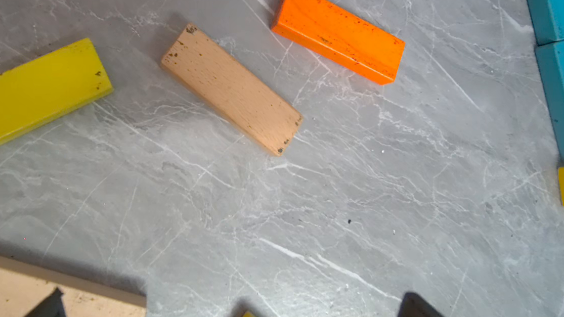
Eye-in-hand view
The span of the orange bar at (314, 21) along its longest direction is 8.9 centimetres.
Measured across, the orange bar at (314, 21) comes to 3.1 centimetres.
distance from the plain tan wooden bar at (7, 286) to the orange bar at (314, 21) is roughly 21.9 centimetres
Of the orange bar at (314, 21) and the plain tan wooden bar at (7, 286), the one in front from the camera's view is the plain tan wooden bar.
